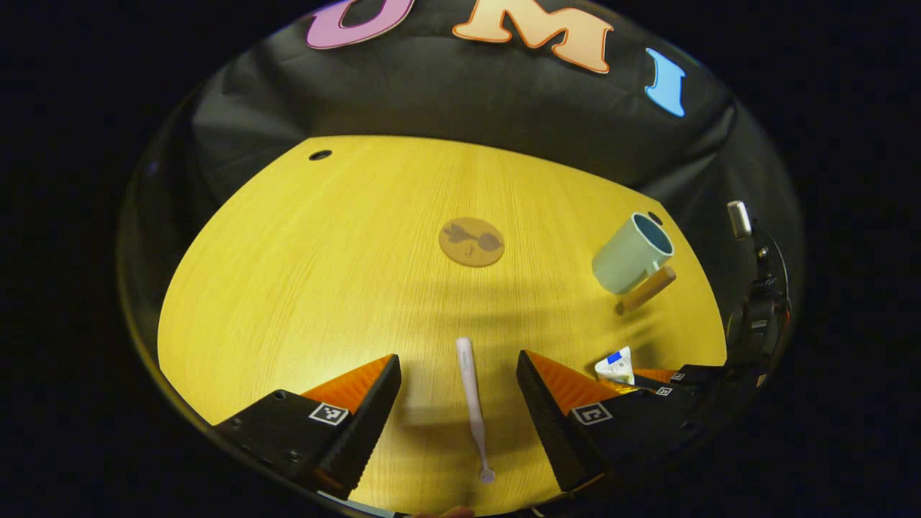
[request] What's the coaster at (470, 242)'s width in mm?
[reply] About 86 millimetres
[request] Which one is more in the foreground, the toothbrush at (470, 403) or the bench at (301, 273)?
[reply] The toothbrush
